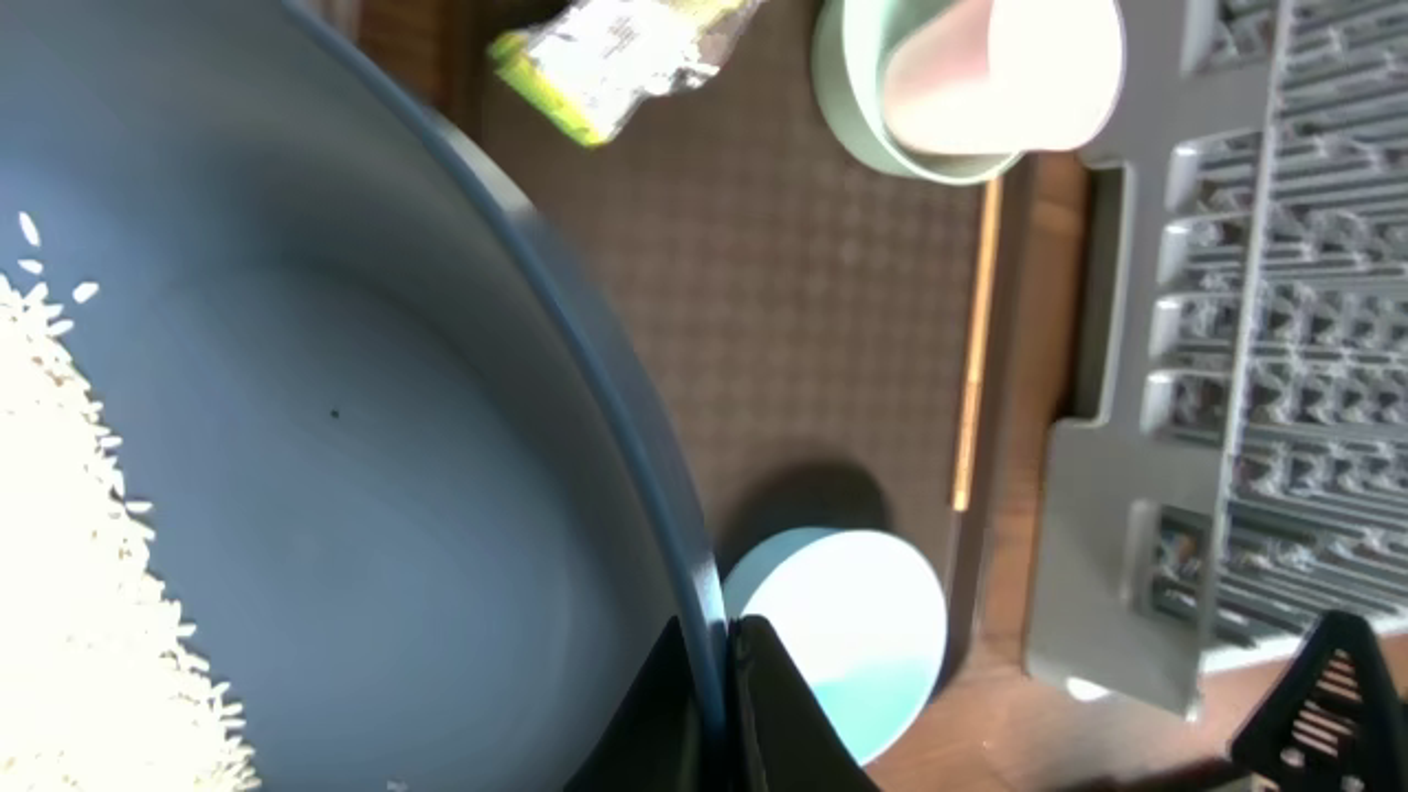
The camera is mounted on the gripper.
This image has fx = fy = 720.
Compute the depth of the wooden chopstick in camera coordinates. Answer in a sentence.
Seen from the camera, the wooden chopstick lies at a depth of 389 millimeters.

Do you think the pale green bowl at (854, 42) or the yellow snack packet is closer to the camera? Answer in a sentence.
Of the pale green bowl at (854, 42) and the yellow snack packet, the lower depth value goes to the yellow snack packet.

